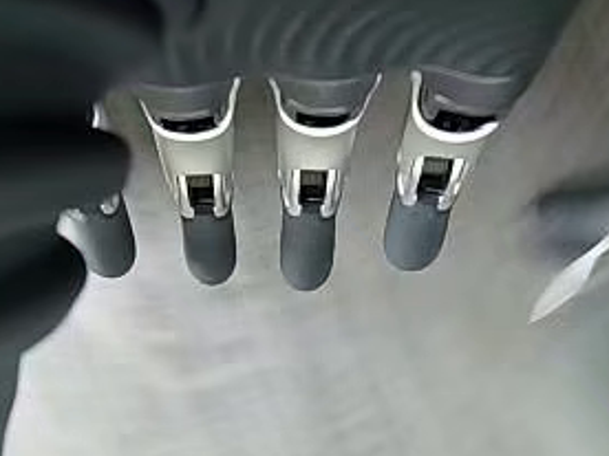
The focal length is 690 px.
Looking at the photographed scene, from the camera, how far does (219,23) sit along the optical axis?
0.074 metres

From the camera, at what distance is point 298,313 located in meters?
0.726

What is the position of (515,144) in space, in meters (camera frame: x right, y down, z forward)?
(0.186, -0.069, 0.664)

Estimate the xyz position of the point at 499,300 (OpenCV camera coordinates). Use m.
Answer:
(0.183, 0.071, 0.672)

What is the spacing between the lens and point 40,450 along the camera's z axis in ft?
2.730

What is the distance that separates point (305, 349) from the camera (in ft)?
2.386

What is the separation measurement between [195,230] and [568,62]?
553 millimetres

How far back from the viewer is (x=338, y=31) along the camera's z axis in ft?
0.265

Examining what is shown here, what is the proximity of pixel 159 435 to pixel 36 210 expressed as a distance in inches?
30.64

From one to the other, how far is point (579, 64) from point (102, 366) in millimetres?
573

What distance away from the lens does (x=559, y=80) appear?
2.152 ft

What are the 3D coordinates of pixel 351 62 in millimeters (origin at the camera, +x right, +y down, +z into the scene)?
(5, -18, 86)

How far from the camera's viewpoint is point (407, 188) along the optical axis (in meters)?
0.173

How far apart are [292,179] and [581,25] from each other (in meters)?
0.545

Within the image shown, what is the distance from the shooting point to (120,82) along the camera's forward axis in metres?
0.067

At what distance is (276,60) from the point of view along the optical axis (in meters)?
0.087
